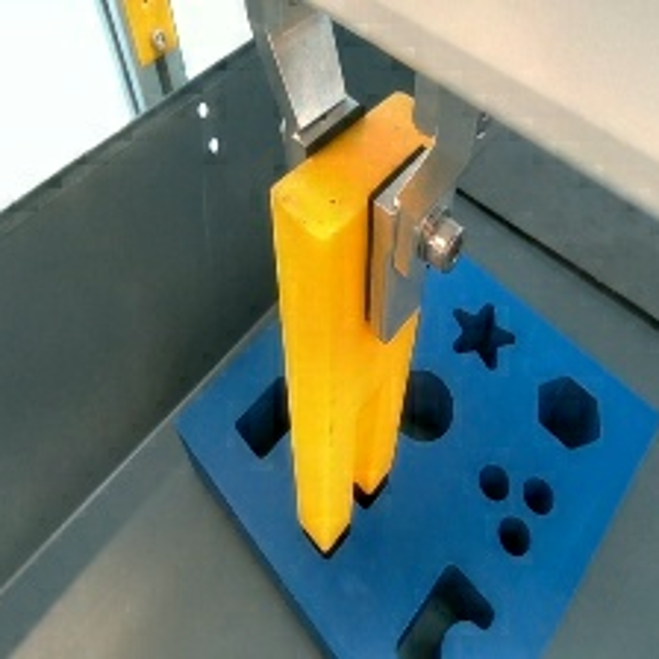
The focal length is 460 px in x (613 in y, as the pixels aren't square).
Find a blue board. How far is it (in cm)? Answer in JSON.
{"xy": [519, 454], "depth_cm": 28.8}
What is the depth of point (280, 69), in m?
0.11
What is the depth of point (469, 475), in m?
0.28
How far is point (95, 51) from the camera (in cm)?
32.6
